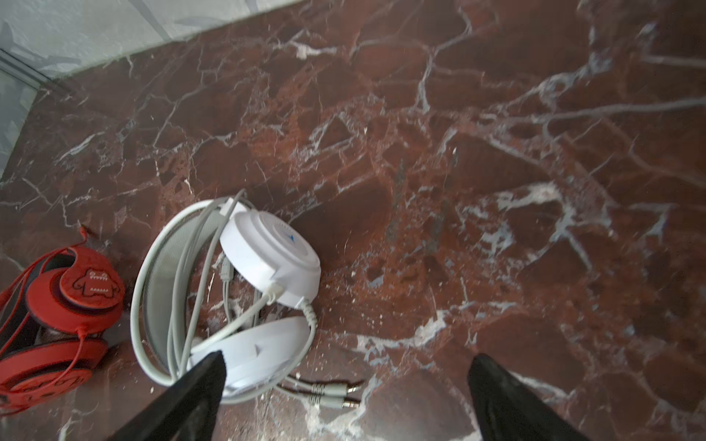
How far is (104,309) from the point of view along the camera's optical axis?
29.1cm

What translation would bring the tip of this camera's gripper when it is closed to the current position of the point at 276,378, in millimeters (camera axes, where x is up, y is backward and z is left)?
(-59, -92, 49)

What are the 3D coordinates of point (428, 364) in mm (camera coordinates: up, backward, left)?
(-116, -218, -74)

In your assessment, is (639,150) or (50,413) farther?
(50,413)

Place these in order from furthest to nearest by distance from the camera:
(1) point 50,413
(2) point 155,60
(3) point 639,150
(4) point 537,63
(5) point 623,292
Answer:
(2) point 155,60 → (1) point 50,413 → (4) point 537,63 → (3) point 639,150 → (5) point 623,292

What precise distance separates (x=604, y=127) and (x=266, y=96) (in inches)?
15.11

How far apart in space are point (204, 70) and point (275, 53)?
0.441ft

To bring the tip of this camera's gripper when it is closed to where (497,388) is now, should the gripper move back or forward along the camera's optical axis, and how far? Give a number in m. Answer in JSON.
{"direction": "back", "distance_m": 0.018}

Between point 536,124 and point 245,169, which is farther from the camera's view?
point 245,169

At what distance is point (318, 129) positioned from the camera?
31.8cm

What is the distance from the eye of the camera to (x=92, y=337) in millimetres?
285

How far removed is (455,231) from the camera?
240mm

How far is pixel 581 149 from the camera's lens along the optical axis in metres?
0.228

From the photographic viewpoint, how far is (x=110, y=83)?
488mm

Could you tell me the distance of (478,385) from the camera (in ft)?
0.285

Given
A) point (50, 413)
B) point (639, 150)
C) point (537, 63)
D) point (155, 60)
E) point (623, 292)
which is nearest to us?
point (623, 292)

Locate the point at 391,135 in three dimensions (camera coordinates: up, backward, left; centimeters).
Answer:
(9.4, -28.6, -5.4)

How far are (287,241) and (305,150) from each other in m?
0.143

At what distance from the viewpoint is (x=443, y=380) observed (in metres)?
0.211

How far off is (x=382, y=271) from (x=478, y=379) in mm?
162

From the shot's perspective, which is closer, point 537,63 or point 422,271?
point 422,271

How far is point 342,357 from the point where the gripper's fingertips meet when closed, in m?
0.160

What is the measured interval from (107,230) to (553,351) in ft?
1.845

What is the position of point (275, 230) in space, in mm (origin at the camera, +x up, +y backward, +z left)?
(-7, -213, 59)

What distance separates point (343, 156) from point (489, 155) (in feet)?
0.507

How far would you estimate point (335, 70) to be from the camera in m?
0.334

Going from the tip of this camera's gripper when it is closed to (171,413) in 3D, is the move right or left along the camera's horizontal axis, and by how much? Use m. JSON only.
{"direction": "left", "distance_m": 0.045}
